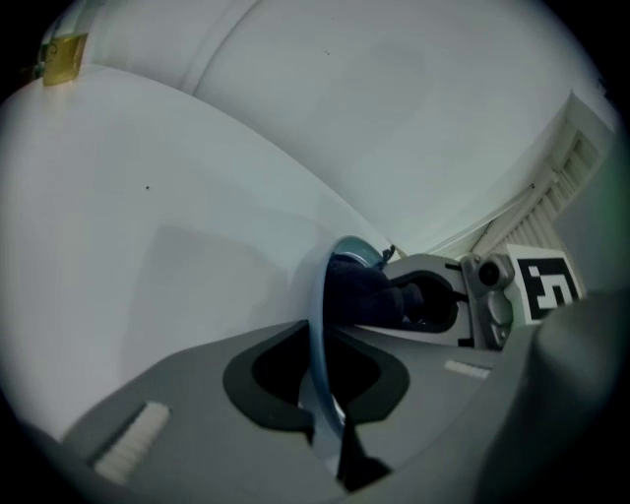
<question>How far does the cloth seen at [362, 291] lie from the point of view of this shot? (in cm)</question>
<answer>10.4 cm from the camera.</answer>
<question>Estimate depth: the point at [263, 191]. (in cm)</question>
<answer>About 17.9 cm from the camera.</answer>
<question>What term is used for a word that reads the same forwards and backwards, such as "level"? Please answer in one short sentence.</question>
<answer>Such a word is called a palindrome.</answer>
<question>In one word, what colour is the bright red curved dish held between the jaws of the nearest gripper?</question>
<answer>Blue</answer>
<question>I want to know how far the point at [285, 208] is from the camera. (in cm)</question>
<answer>Somewhere near 19.9 cm.</answer>
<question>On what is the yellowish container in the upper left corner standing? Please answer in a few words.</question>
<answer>On the white surface</answer>
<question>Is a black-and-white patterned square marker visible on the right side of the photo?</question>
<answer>Yes, a black-and-white patterned square marker is visible on the right side.</answer>
